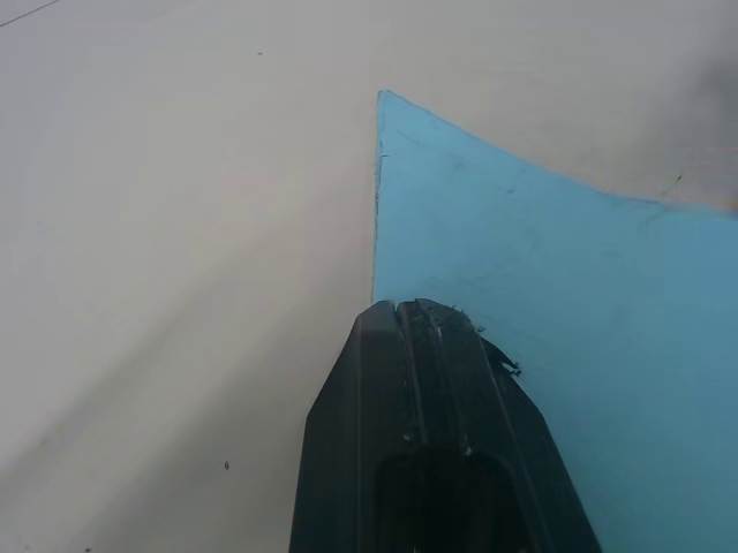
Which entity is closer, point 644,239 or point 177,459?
point 177,459

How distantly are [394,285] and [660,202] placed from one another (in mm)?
80

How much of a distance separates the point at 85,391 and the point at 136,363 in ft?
0.034

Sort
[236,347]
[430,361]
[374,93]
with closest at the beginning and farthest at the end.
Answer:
[430,361] → [236,347] → [374,93]

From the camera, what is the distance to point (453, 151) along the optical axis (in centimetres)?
12.3

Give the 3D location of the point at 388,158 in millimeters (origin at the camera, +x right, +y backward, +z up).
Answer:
(5, -118, 31)

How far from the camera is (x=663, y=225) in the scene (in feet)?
0.396

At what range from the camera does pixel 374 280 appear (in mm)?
104

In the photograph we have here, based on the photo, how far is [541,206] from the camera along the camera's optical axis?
0.391ft

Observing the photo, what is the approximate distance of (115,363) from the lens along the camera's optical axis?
0.298 ft

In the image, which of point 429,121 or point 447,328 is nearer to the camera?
point 447,328

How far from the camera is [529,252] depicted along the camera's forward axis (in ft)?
0.371

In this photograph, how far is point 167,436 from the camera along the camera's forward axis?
3.36 inches

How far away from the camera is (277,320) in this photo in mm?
98

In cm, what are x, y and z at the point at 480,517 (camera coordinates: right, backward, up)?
(1.4, -5.6, -3.0)

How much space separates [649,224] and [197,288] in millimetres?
116

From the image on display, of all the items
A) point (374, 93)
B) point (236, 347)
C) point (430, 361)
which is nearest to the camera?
point (430, 361)

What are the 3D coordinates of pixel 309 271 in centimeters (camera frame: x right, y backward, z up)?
(-1.4, -10.4, 0.1)

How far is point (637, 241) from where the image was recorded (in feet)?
0.386

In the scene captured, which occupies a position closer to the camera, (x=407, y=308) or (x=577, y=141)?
(x=407, y=308)

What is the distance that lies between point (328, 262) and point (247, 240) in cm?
2.0

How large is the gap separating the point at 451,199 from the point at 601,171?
0.155 ft

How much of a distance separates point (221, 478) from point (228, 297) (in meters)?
0.037
